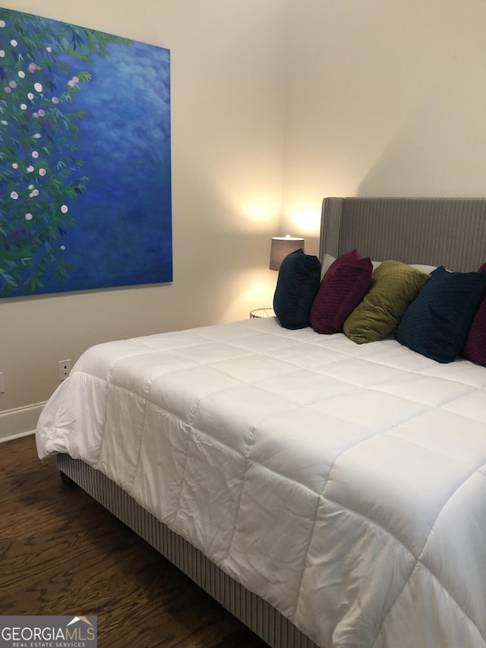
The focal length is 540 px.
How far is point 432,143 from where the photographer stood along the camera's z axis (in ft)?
10.2

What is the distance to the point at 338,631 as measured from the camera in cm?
119

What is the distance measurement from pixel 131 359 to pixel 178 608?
35.1 inches

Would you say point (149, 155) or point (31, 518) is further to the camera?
point (149, 155)

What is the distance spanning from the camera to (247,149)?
12.5 ft

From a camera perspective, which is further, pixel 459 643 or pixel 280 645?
pixel 280 645

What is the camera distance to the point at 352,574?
1.21 m

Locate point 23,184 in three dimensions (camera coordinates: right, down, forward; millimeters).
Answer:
(-1132, -722, 2771)

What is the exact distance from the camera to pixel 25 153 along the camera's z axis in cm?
275

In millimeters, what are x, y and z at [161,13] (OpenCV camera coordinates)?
(-486, -1849, 3193)

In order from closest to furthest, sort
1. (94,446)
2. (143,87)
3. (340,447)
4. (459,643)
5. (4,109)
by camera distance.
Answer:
(459,643), (340,447), (94,446), (4,109), (143,87)

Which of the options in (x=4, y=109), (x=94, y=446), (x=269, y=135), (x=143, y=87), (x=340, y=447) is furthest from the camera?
(x=269, y=135)

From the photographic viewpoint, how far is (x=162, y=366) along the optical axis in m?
2.01

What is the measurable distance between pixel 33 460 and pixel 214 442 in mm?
1493

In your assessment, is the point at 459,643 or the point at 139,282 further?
the point at 139,282

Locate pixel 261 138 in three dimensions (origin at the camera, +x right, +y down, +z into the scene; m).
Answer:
(0.13, -1.34, 3.89)

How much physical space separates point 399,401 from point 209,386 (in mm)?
612

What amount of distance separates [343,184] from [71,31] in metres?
1.89

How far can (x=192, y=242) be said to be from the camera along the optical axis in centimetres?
363

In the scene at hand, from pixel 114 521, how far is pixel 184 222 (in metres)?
2.02

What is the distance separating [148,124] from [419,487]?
2757 mm

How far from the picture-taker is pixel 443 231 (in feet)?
9.86

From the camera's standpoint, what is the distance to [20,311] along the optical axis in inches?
114
